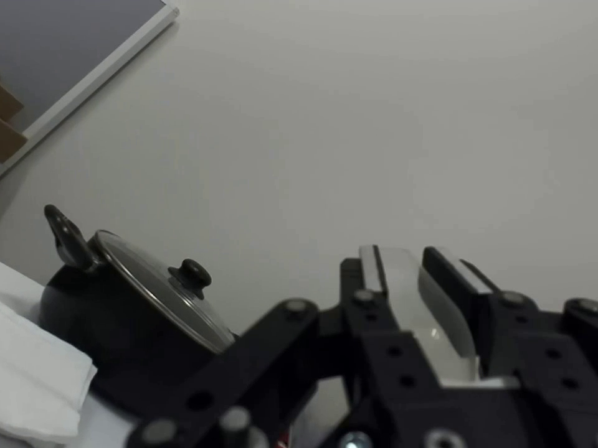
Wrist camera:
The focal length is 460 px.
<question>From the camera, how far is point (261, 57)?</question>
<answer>Approximately 108 centimetres</answer>
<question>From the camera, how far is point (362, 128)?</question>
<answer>Approximately 96 centimetres</answer>
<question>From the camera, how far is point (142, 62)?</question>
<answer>Approximately 117 centimetres</answer>
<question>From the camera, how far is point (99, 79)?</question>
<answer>Approximately 119 centimetres</answer>
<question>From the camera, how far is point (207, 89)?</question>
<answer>Approximately 109 centimetres</answer>
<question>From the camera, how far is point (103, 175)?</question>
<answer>Approximately 108 centimetres</answer>
